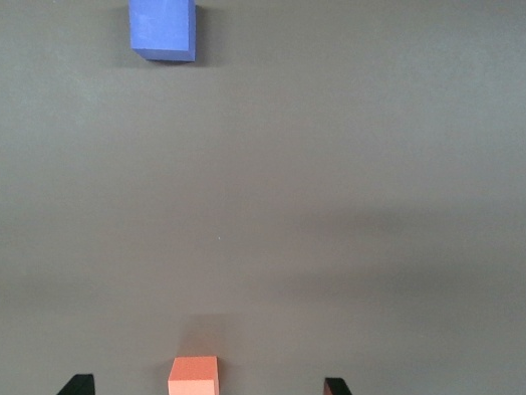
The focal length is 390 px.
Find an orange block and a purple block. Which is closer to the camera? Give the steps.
Orange block: at (194, 388), depth ~ 51.2 cm
Purple block: at (163, 28), depth ~ 39.2 cm
Depths: 39.2 < 51.2
Answer: purple block
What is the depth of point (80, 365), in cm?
56.6
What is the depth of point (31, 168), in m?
0.49
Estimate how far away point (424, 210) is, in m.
0.51
